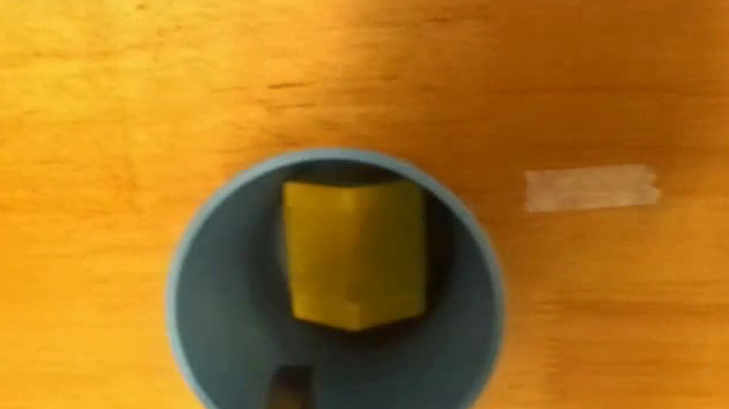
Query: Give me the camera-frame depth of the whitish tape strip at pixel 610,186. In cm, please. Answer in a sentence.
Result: The whitish tape strip at pixel 610,186 lies at roughly 27.1 cm from the camera.
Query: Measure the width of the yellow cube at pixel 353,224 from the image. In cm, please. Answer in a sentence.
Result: To grasp the yellow cube at pixel 353,224, the gripper must open about 4.1 cm.
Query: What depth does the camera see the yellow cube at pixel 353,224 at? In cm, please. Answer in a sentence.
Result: Looking through the camera, the yellow cube at pixel 353,224 is about 24.2 cm away.
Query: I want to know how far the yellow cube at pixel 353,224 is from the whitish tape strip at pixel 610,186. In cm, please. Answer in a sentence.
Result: The distance from the yellow cube at pixel 353,224 to the whitish tape strip at pixel 610,186 is 8.7 cm.
